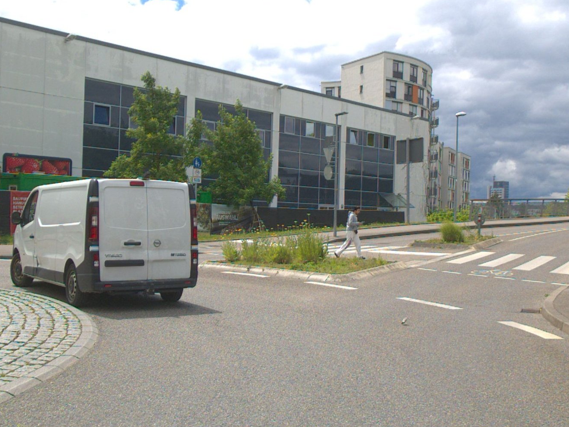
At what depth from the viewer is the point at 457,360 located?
7.29 m

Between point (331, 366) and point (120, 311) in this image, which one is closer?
point (331, 366)

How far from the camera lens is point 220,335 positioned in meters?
8.57

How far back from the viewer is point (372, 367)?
6.94m

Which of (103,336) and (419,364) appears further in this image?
(103,336)

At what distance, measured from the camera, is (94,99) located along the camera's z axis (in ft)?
124

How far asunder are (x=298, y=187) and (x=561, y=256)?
3096 cm

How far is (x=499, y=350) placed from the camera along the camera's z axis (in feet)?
26.0

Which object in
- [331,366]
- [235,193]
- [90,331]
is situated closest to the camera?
[331,366]

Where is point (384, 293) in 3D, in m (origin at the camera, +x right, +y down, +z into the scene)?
(1.91, 1.45, 13.34)

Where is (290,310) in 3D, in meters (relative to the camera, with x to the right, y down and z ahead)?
(0.09, 1.44, 10.83)

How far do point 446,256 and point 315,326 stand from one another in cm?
1249

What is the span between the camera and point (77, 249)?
10.5 metres

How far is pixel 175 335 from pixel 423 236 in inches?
917

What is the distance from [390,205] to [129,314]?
50.2m

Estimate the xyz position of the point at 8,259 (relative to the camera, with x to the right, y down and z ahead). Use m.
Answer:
(-8.33, 1.31, 20.63)

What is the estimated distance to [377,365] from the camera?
279 inches

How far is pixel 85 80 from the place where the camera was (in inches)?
1467

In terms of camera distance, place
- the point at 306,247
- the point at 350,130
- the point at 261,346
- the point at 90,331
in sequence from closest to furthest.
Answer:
the point at 261,346, the point at 90,331, the point at 306,247, the point at 350,130

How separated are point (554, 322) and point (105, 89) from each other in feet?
107

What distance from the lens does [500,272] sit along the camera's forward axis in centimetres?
1724

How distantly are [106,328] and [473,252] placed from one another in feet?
53.1

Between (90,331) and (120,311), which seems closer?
(90,331)
